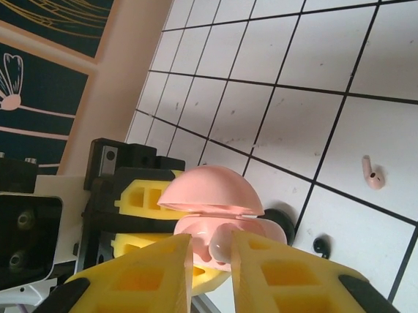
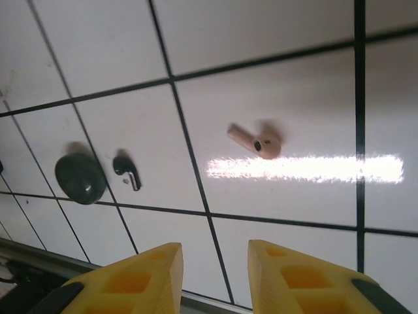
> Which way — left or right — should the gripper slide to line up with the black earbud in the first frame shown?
Right
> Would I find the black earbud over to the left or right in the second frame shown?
Left
